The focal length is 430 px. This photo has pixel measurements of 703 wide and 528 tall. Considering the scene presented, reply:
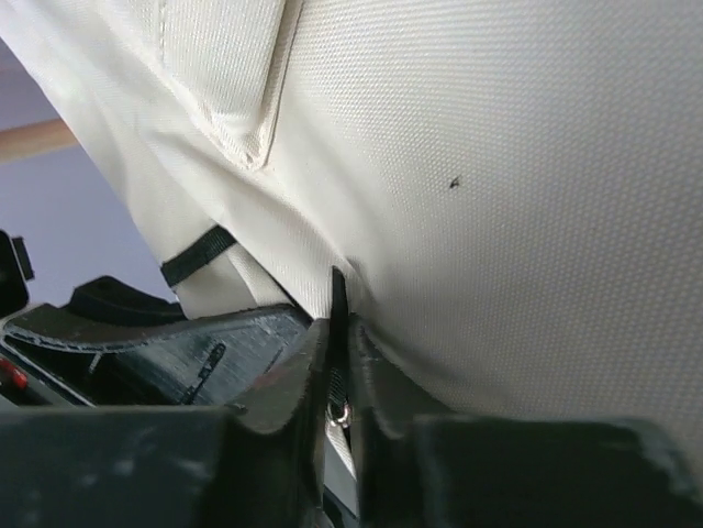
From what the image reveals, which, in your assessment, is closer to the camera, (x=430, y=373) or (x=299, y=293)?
(x=430, y=373)

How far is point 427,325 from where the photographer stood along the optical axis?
0.120m

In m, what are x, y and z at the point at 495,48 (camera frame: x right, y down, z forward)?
(0.026, -0.040, 0.078)

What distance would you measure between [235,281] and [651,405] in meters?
0.145

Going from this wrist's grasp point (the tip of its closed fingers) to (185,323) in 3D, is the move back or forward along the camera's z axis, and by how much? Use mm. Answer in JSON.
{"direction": "forward", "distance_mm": 26}

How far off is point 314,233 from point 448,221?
0.176ft

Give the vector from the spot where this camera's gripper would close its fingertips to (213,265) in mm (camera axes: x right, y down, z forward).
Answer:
(-54, -21, 30)

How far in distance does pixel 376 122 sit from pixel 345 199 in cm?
2.8

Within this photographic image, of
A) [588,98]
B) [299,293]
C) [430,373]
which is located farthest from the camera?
[299,293]

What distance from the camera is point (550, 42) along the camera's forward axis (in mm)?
70

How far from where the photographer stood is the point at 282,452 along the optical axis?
42 millimetres

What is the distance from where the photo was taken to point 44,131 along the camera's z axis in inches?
17.55

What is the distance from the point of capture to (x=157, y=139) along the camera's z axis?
0.555 feet

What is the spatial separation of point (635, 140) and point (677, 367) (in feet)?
0.131

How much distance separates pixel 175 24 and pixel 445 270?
0.109 meters

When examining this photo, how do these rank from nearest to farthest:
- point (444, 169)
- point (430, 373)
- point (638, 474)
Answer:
point (638, 474) < point (444, 169) < point (430, 373)

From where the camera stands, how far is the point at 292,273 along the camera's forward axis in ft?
0.492

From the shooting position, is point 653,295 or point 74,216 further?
point 74,216

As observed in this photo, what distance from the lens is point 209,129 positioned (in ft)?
0.479

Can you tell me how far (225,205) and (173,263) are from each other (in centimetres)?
4.7

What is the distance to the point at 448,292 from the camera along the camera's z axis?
0.359ft

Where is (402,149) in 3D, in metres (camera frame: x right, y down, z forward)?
(0.012, -0.028, 0.100)

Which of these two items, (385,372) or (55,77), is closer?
(385,372)

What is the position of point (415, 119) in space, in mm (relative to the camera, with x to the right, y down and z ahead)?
(14, -33, 95)

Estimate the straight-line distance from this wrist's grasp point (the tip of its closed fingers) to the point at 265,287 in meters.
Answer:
0.038

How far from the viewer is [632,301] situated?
0.076 m

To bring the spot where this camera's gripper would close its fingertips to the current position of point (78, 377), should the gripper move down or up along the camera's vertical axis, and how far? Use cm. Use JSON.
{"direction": "down", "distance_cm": 2.5}
